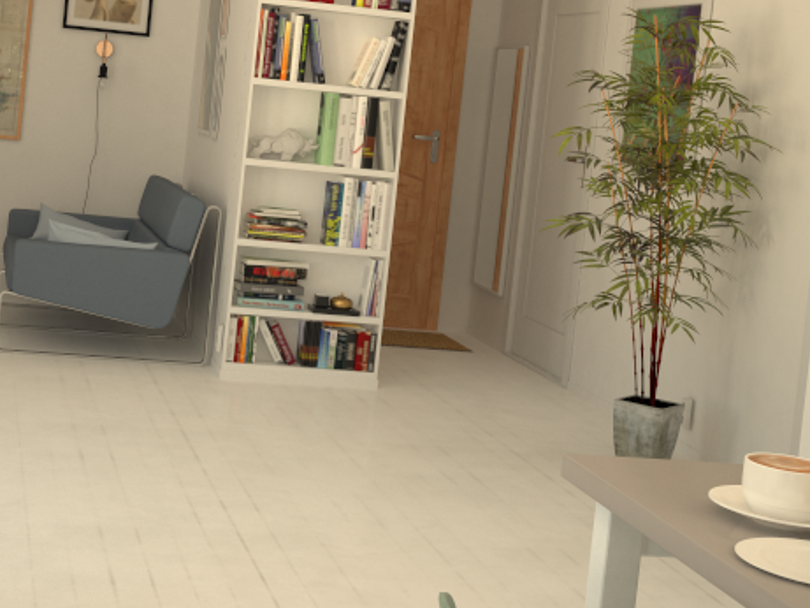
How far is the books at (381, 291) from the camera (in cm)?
708.1
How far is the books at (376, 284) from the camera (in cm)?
709.9
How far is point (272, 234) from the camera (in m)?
6.989
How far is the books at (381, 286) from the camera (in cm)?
708.8
